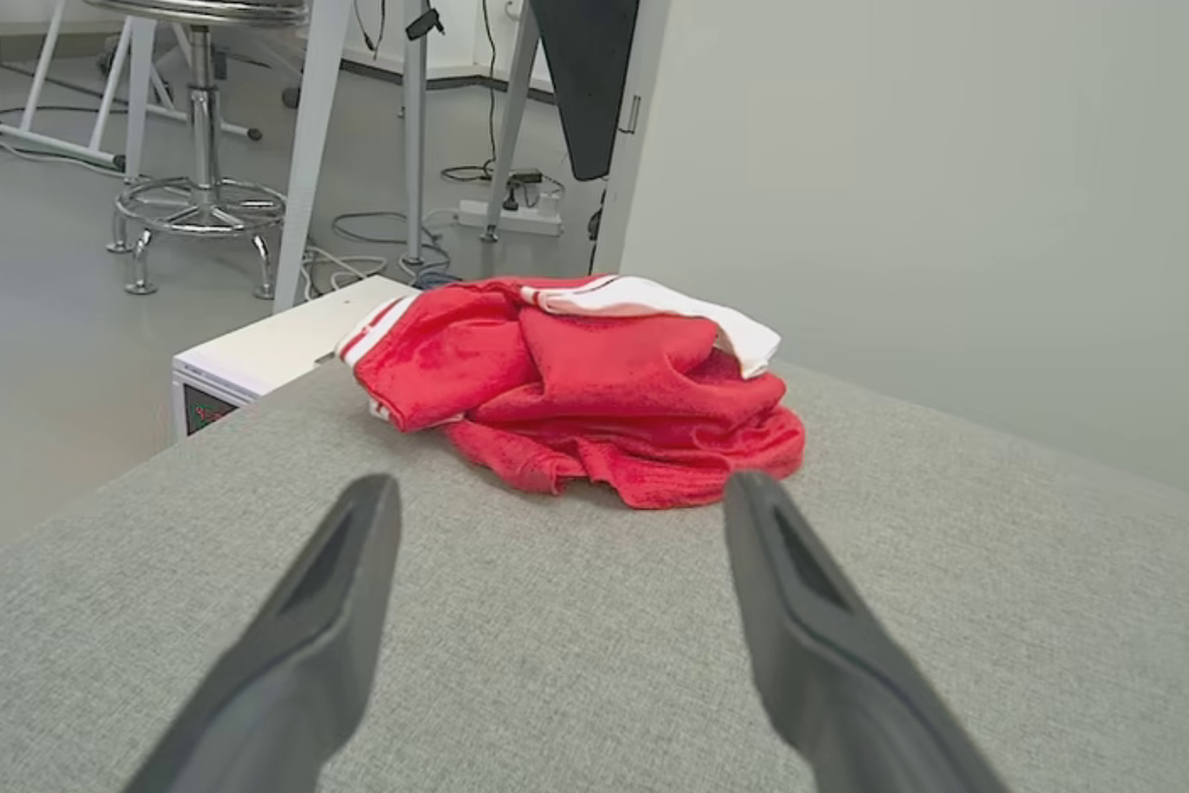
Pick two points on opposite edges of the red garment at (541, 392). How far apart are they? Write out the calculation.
Physical size ≈ 19.5 cm
Edge pixels: (368, 392), (783, 392)
Apparent size = 783 − 368 = 415 px
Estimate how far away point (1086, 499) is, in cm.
41.7
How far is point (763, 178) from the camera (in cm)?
73.7
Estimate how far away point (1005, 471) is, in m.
0.431
